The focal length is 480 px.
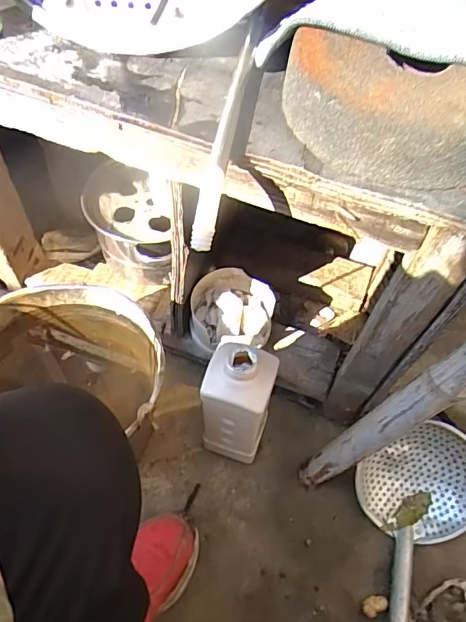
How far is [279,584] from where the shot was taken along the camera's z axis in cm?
62.3

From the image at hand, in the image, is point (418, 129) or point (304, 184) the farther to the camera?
point (304, 184)

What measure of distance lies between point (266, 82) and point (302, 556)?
57.9 cm

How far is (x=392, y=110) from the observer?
0.37 metres

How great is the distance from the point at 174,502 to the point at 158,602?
132 mm

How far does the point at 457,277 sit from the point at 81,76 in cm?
40.1

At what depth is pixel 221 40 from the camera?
474 mm

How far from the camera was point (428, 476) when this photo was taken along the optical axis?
2.230 ft

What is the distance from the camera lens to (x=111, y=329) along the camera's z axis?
66.9cm

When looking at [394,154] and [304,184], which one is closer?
[394,154]

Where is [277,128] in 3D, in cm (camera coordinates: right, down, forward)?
(4.0, -16.5, 43.5)

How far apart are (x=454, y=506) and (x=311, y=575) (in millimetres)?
220

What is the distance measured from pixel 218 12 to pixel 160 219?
0.35 metres

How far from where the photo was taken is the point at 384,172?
385 mm

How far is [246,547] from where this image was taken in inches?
25.45

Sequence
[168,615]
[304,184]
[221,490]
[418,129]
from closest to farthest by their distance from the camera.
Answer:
[418,129]
[304,184]
[168,615]
[221,490]

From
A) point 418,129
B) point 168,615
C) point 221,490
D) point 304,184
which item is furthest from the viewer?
point 221,490

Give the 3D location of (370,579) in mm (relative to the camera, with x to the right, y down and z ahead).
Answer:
(179, 350, 630)

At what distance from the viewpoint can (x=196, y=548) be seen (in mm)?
628

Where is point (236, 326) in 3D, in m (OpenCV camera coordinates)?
(0.005, 0.022, 0.696)

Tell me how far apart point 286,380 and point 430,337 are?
277 mm

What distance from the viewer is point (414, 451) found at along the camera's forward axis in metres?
0.68

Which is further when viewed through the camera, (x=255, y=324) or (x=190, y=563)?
(x=255, y=324)
